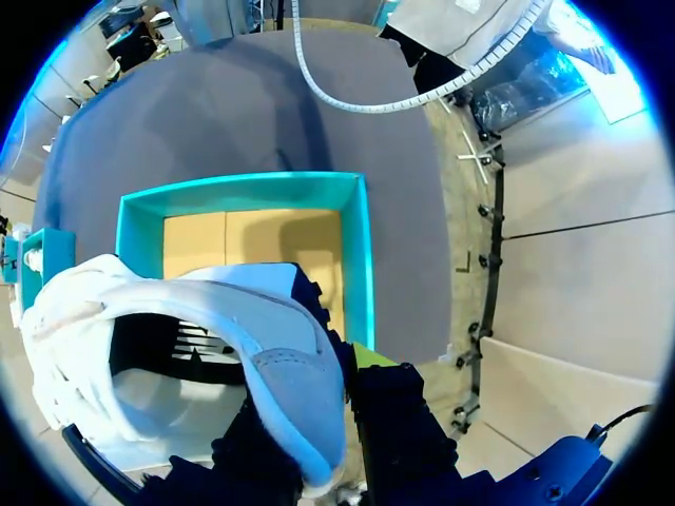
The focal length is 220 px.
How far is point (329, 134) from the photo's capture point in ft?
1.36

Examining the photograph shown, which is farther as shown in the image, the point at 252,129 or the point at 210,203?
the point at 252,129

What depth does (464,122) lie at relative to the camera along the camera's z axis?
142.4cm

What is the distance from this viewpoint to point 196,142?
0.37m

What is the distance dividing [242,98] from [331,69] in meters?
0.24

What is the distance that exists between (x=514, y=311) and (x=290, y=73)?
1597 millimetres

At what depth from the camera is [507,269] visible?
1.18 meters

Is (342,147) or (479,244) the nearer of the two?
(342,147)

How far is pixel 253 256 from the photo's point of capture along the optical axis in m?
0.38

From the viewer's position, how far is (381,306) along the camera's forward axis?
16.31 inches

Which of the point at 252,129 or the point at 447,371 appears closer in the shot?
the point at 252,129

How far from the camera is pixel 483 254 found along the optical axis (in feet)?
4.47

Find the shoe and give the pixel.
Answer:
(211, 305)

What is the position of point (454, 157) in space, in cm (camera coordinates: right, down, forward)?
(87.9, -74.9, 136.8)

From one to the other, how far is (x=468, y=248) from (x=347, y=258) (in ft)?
4.36

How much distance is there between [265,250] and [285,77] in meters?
0.43

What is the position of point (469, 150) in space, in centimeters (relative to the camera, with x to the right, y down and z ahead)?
(107.9, -87.0, 140.4)

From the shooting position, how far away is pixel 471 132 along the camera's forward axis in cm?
143.0
